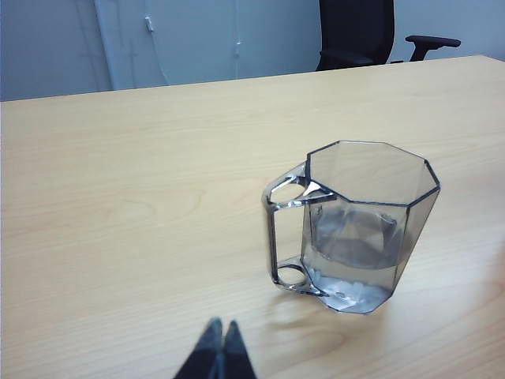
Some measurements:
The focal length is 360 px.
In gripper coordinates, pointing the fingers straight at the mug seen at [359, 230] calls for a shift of 0.067 m right and 0.042 m down.
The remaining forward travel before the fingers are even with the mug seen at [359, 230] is 0.107 m.
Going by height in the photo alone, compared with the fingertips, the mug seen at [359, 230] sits higher.
